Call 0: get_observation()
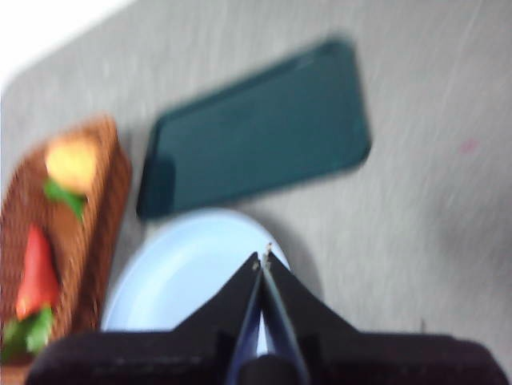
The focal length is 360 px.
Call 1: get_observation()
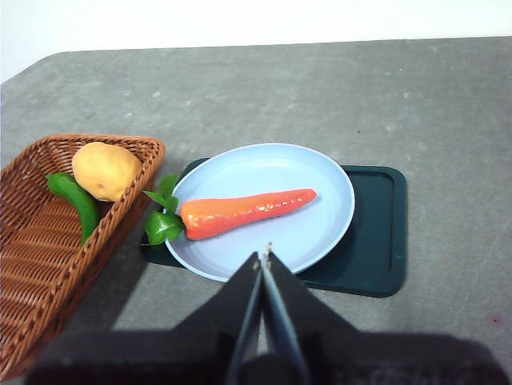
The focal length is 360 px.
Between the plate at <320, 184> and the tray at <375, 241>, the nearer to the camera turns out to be the tray.
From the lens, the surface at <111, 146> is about 408 mm away.
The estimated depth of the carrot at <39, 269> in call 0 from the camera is 428 mm.
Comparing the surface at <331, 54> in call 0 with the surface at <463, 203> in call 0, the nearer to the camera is the surface at <463, 203> in call 0.
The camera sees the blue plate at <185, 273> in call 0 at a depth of 346 mm.
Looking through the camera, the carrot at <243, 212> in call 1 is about 357 mm away.
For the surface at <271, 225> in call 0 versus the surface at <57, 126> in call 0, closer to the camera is the surface at <271, 225> in call 0.
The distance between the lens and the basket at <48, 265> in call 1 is 380 mm.
